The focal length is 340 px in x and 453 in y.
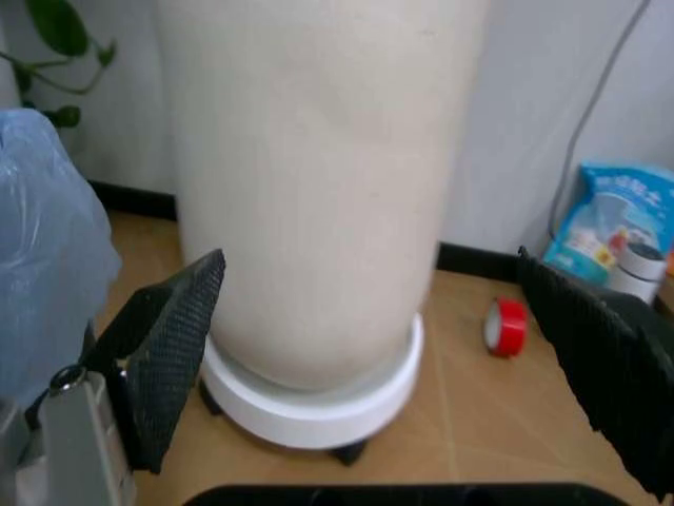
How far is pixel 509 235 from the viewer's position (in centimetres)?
87.8

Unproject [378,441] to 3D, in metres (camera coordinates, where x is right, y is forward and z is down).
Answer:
(0.073, 0.549, 0.225)

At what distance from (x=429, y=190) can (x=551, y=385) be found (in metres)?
0.479

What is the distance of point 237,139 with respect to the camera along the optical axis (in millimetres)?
337

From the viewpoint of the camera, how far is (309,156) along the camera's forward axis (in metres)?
0.330

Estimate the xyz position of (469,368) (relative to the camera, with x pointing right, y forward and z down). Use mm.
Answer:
(272, 679, 169)

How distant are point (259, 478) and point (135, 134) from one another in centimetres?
80.5

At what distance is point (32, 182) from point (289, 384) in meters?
0.333

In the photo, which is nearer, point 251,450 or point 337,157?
point 337,157

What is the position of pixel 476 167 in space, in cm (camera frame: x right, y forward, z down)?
(35.3, 83.5, -16.5)

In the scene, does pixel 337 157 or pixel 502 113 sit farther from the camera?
pixel 502 113

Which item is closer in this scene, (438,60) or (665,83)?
(438,60)

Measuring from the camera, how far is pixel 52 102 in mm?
912

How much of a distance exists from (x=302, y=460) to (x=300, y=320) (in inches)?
8.21

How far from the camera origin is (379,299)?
41.7cm

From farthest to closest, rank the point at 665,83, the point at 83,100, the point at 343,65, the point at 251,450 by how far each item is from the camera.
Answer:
the point at 83,100, the point at 665,83, the point at 251,450, the point at 343,65

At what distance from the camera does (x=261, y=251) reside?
1.229 ft

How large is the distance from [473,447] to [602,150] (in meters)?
0.617

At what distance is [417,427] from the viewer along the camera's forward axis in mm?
574

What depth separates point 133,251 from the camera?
875 millimetres

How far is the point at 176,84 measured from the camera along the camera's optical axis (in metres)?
0.371

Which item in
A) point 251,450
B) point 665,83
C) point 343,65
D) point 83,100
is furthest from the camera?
point 83,100

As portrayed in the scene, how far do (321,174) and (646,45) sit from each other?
0.802m
